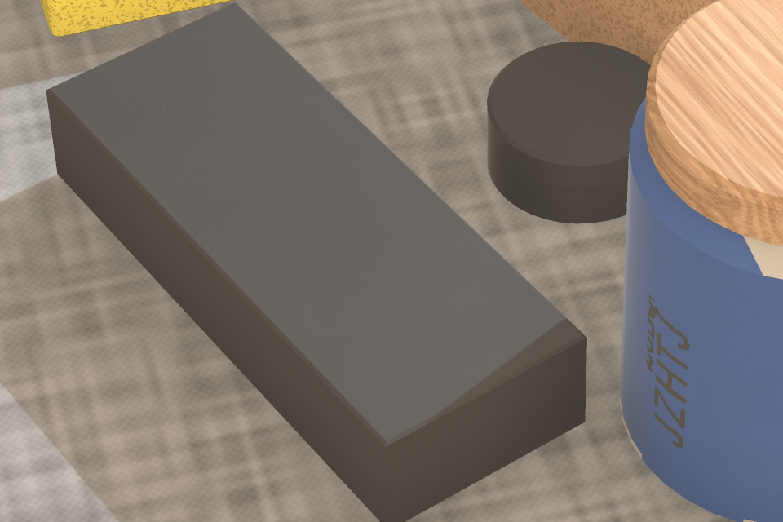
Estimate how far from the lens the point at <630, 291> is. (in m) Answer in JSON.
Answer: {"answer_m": 0.769}
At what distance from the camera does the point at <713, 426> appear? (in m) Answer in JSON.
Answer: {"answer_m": 0.761}
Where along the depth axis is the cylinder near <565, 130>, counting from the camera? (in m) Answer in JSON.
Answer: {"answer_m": 0.856}
